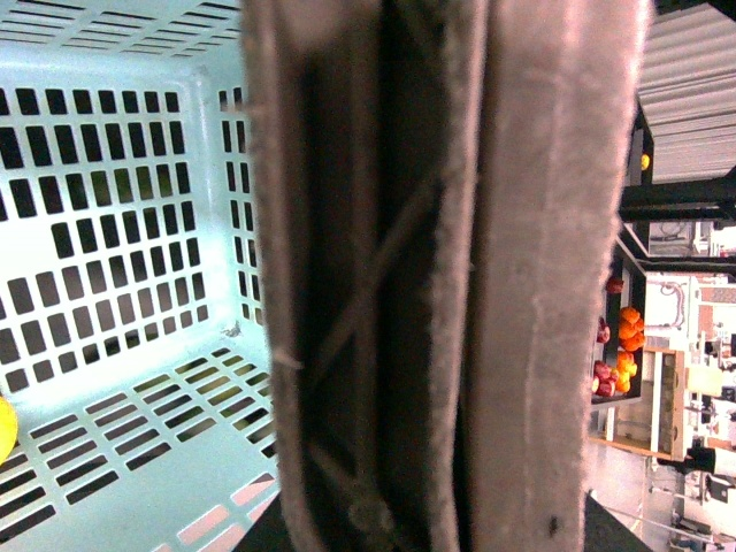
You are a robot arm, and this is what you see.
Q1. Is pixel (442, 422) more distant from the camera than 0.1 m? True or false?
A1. False.

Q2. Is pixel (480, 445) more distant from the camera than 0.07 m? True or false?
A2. False.

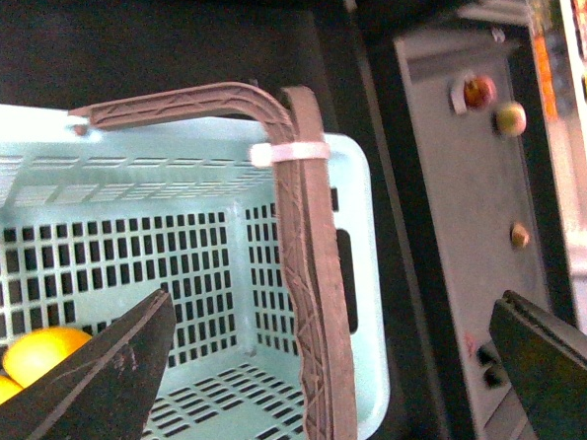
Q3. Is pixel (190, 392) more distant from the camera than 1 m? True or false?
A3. False.

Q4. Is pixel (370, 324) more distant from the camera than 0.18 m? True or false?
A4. True.

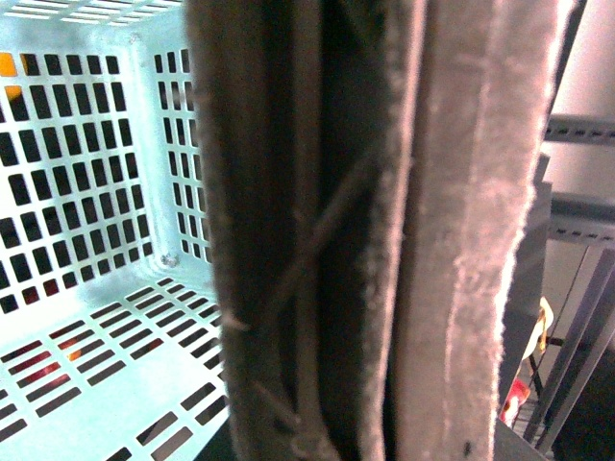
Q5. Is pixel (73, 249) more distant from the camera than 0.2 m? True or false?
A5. True.

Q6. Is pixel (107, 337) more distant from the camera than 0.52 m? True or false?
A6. False.

